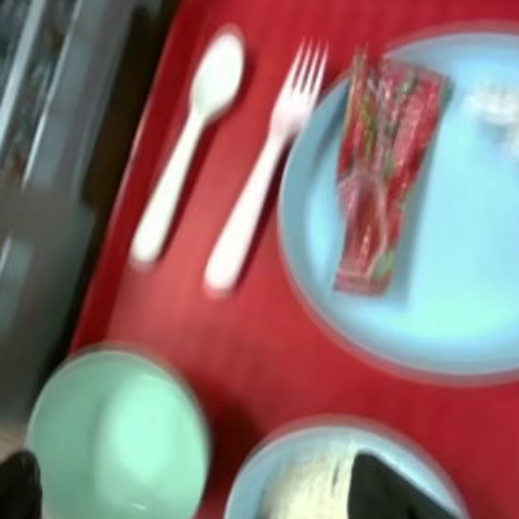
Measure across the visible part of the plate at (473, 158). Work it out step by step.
Real span ≈ 18.9 cm
Endpoints: (473, 33), (473, 379)
Apparent span = 379 - 33 = 346 px
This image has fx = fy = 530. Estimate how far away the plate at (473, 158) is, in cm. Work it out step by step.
Depth = focal length · real span / apparent span = 530 · 18.9 / 346 = 29.0 cm
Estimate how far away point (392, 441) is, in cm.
29.0
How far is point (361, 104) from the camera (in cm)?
30.2
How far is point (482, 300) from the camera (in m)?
0.286
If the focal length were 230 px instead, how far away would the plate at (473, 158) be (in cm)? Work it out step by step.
Depth = focal length · real span / apparent span = 230 · 18.9 / 346 = 12.6 cm
